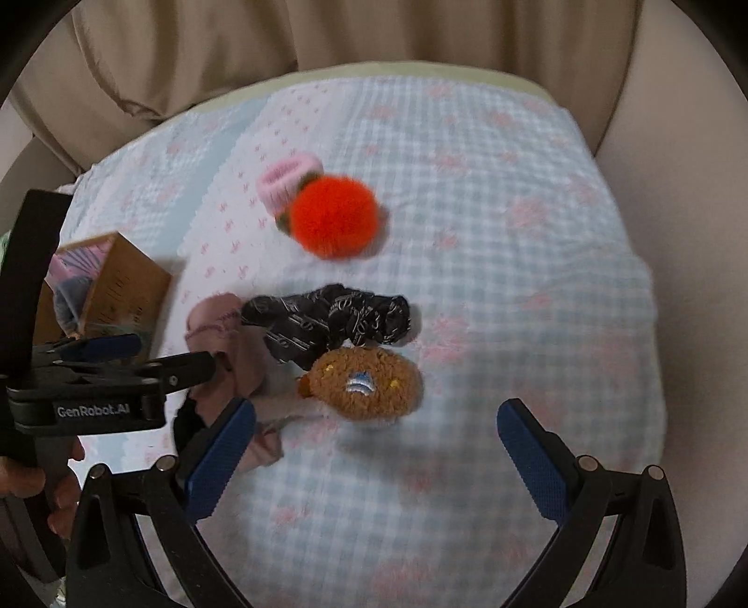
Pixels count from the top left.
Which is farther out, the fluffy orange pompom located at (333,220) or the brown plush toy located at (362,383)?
The fluffy orange pompom
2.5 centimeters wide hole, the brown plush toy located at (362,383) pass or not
No
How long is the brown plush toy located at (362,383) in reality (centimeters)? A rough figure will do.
8 centimeters
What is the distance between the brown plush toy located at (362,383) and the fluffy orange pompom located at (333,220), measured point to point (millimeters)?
121 millimeters
